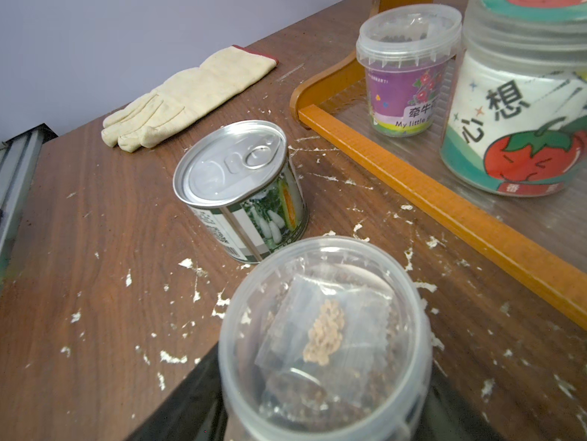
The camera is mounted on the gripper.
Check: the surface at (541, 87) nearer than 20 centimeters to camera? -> yes
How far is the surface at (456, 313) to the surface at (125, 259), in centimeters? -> roughly 25 centimeters
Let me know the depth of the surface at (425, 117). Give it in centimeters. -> The depth is 19 centimeters.
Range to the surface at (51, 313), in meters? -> It's 0.21 meters away.
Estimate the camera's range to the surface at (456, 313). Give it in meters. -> 0.13 meters or so.
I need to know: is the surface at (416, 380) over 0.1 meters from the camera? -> no
